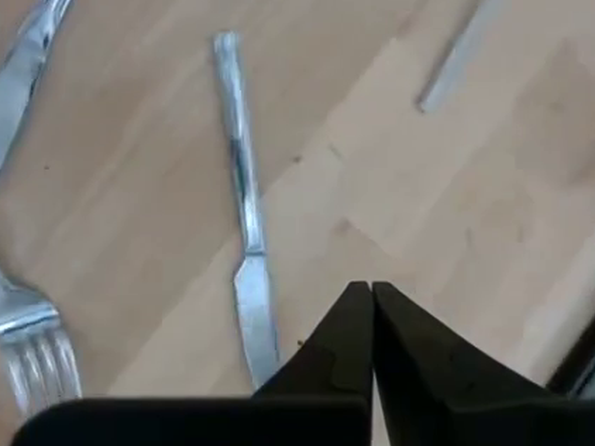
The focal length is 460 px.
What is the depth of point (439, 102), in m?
0.27
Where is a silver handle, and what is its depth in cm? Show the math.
Location: (237, 116)
Opposite edges: (225, 32), (254, 253)
Apparent size = √((254 - 225)² + (253 - 32)²) = 223 px
Physical size ≈ 11.1 cm
Distance from the camera = focal length × physical size / apparent size = 460 × 11.1 / 223 = 22.9 cm
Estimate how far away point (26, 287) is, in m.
0.20
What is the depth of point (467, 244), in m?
0.30
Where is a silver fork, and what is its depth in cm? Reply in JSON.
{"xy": [27, 325], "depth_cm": 20.6}
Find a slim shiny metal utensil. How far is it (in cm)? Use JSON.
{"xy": [253, 277], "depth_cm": 24.5}
